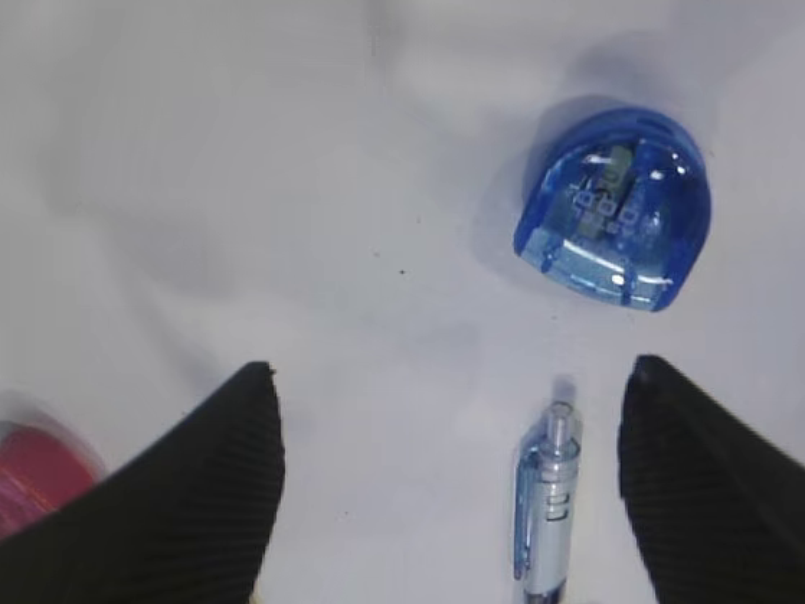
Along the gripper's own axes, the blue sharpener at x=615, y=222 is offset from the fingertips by 3.5 cm to the right, 1.6 cm up and 3.0 cm forward.
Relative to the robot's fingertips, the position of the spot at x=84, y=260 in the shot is higher.
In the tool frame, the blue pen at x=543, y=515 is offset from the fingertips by 2.6 cm to the right, 7.2 cm down and 3.9 cm forward.
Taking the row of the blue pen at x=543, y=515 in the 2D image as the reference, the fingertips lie above it.
